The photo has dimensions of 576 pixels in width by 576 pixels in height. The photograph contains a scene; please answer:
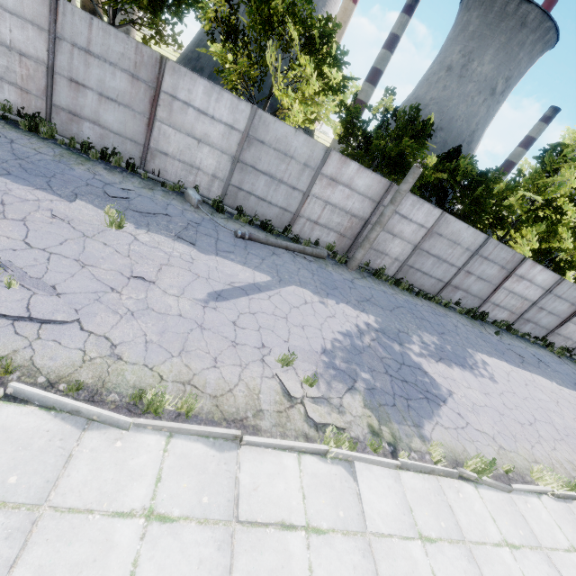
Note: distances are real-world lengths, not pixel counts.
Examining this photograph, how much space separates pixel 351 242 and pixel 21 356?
459 inches

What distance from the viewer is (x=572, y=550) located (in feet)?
18.4

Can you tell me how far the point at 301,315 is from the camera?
786 centimetres

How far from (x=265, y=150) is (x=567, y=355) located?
2209 cm

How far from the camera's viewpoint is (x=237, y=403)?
4812 millimetres

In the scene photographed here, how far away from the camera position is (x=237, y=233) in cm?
964

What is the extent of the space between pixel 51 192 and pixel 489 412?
13.2 metres

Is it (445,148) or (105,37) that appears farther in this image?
(445,148)

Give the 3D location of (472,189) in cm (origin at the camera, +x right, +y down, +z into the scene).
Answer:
(920, -490, 1432)

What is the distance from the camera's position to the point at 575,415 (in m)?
11.1

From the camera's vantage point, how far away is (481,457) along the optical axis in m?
5.98

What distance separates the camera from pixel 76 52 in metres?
8.79

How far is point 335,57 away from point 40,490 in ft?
56.1

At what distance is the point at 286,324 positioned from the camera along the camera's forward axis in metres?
7.23

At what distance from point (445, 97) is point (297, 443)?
91.2 m

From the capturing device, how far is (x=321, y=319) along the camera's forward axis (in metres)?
8.16

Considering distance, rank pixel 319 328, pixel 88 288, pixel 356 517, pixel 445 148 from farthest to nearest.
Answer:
pixel 445 148 → pixel 319 328 → pixel 88 288 → pixel 356 517

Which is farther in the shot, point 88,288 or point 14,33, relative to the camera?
point 14,33

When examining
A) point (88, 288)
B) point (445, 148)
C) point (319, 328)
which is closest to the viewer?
point (88, 288)

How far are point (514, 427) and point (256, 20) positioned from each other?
17.2m

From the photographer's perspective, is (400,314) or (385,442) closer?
(385,442)

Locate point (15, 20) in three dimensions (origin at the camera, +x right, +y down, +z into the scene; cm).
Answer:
(-784, -771, 830)

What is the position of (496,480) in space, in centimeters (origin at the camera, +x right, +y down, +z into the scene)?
(448, 414, 620)
